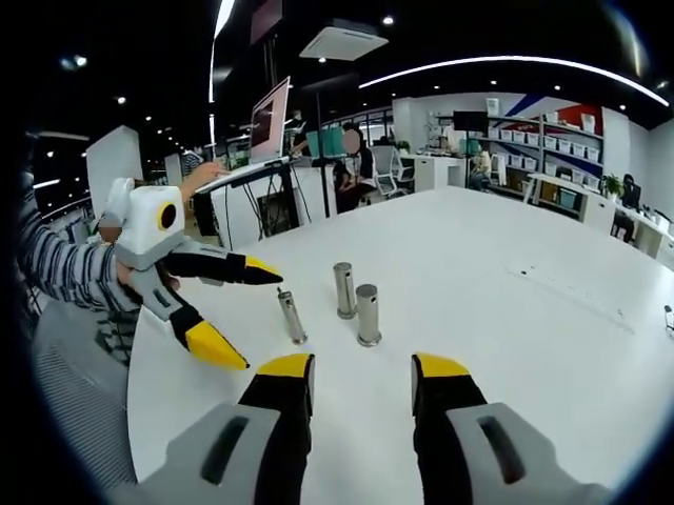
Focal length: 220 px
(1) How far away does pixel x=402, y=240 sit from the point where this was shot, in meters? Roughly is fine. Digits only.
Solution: 0.45
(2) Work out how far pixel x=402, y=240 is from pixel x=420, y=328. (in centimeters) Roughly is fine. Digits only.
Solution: 24
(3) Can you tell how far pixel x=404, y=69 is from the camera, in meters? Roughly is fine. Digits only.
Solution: 3.26
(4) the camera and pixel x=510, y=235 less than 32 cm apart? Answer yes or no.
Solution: no
